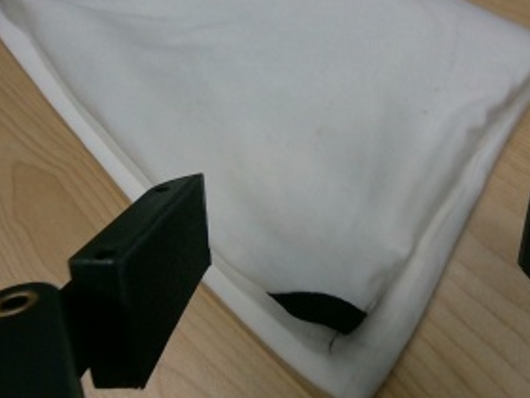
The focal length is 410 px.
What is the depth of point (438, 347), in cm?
13.6
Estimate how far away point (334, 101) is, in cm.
19.6
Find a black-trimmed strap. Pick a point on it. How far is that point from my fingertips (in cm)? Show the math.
Where the fingertips would meet: at (359, 194), depth ≈ 11.2 cm
Black-trimmed strap: at (320, 307), depth ≈ 13.1 cm
Forward = object depth − fingertip depth = 13.1 − 11.2 = 1.9 cm
Right of the fingertips ≈ -1.1 cm
Down from the fingertips ≈ 3.7 cm
Straight-line distance = √(forward² + right² + down²) = √(1.9² + (-1.1)² + 3.7²) = 4.3 cm
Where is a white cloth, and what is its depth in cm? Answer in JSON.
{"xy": [267, 65], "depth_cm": 21.4}
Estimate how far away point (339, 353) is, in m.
0.14
